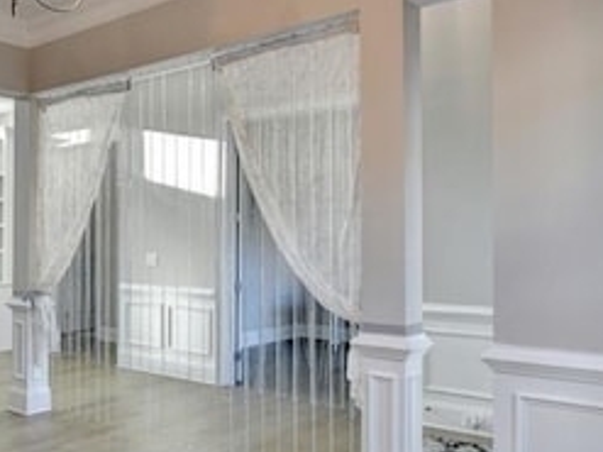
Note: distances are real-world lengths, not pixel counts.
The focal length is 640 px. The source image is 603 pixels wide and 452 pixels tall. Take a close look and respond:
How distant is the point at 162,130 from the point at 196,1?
0.99 metres

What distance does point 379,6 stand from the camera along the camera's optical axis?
3.43 meters

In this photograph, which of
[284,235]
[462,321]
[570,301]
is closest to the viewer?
[570,301]

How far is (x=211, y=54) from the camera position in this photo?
13.1 ft

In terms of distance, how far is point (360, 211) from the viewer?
11.4 ft

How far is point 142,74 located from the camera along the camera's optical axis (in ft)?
14.3

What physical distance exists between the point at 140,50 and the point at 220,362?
3.04 m

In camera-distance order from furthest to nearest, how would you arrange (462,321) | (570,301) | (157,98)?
(462,321) > (157,98) > (570,301)

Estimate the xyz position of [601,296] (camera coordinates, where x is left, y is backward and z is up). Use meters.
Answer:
(-1.15, -3.03, -0.29)

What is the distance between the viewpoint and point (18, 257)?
4914 millimetres

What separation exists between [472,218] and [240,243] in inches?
72.1

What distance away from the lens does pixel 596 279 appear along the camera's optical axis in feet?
9.96

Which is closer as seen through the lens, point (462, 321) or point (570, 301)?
point (570, 301)

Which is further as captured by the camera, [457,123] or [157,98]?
[457,123]

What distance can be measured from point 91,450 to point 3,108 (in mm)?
5186

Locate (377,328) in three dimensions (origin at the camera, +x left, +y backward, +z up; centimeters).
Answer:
(-33, -343, -52)

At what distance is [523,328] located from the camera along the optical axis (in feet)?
10.4

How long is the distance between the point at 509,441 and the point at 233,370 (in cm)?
320

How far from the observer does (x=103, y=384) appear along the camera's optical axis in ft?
18.8

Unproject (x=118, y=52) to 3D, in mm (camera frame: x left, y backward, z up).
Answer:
(1274, -4283, 1198)

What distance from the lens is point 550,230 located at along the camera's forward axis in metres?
3.11

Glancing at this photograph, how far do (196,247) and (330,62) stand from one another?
2.82 metres

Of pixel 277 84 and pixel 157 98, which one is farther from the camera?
pixel 157 98
